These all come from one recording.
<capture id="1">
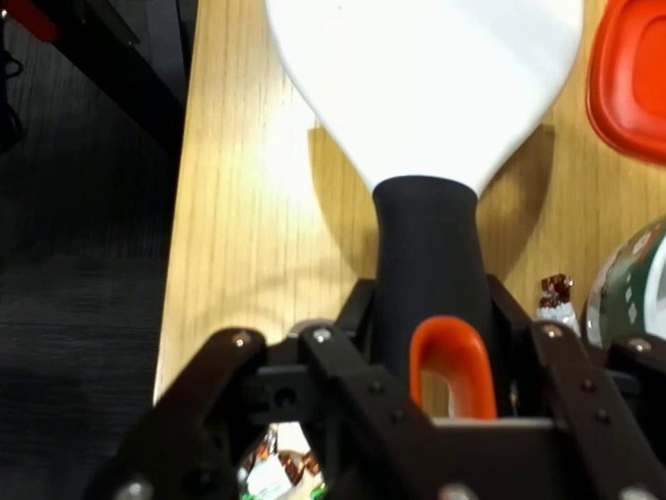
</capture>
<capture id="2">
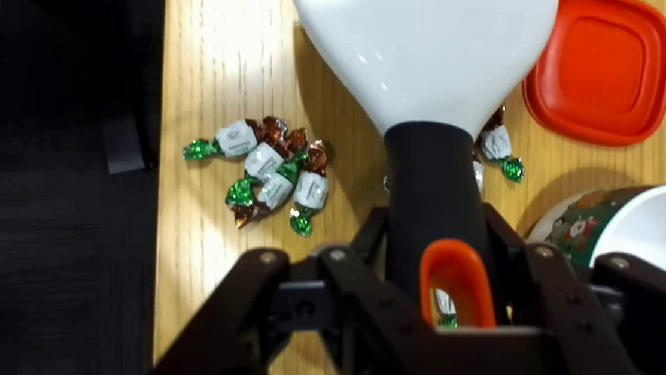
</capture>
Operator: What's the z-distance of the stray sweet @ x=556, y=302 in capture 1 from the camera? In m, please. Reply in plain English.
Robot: Measured from the camera, the stray sweet @ x=556, y=302 in capture 1 is 0.288 m away.
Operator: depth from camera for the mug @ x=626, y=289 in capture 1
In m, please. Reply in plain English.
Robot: The distance from the camera to the mug @ x=626, y=289 in capture 1 is 0.227 m.
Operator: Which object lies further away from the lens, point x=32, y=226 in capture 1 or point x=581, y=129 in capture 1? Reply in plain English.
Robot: Between point x=32, y=226 in capture 1 and point x=581, y=129 in capture 1, the one lying at greater depth is point x=32, y=226 in capture 1.
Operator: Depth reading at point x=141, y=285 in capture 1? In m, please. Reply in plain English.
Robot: In camera coordinates, point x=141, y=285 in capture 1 has a depth of 1.085 m.
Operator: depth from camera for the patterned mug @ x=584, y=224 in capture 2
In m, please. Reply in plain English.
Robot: The photo places the patterned mug @ x=584, y=224 in capture 2 at a depth of 0.244 m.
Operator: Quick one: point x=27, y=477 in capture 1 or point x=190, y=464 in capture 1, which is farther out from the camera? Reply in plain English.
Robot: Looking at point x=190, y=464 in capture 1 and point x=27, y=477 in capture 1, the one further back is point x=27, y=477 in capture 1.
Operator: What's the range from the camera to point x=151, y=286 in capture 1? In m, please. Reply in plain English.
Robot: Measured from the camera, point x=151, y=286 in capture 1 is 1.083 m away.
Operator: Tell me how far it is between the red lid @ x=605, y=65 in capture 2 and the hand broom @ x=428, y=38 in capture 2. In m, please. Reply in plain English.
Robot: The 3D distance between the red lid @ x=605, y=65 in capture 2 and the hand broom @ x=428, y=38 in capture 2 comes to 0.209 m.
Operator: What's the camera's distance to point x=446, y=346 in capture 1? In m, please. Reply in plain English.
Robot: The camera is separated from point x=446, y=346 in capture 1 by 0.136 m.
